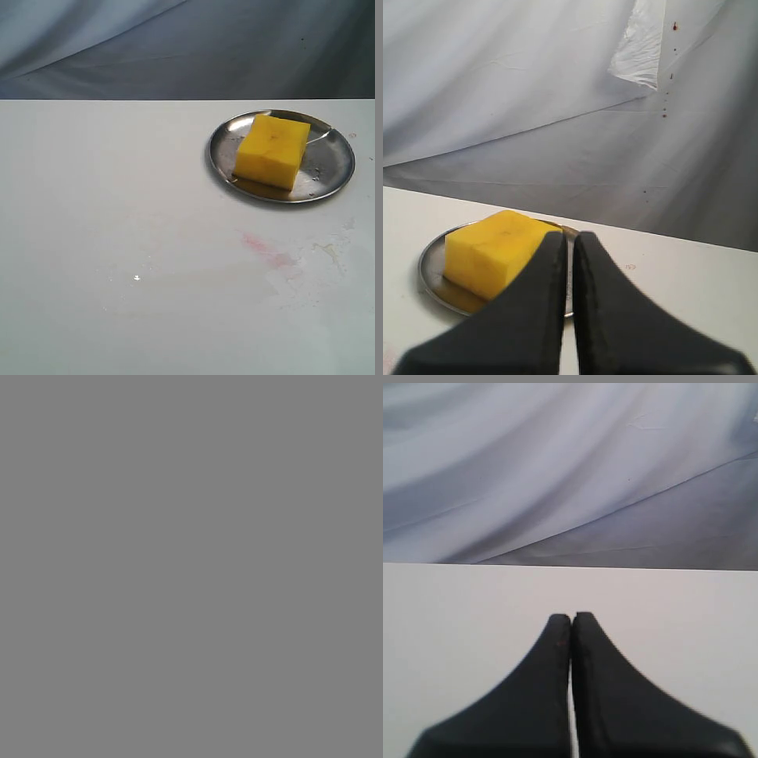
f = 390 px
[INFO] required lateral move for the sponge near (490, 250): left
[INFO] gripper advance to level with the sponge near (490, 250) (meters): 0.303
